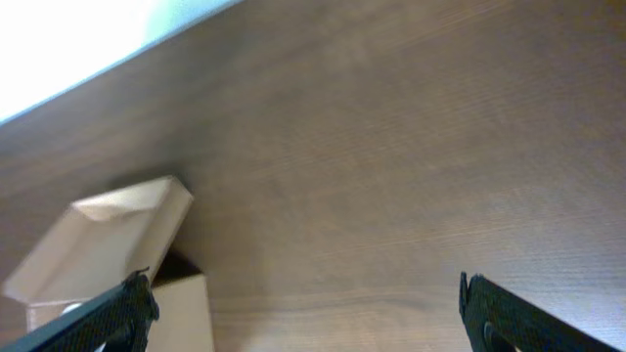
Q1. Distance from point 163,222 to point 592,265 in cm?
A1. The distance separating point 592,265 and point 163,222 is roughly 43.8 cm.

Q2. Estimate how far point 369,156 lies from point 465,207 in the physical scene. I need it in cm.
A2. The distance of point 465,207 from point 369,156 is about 10.8 cm.

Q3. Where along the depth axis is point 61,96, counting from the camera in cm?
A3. The camera sees point 61,96 at a depth of 56.2 cm.

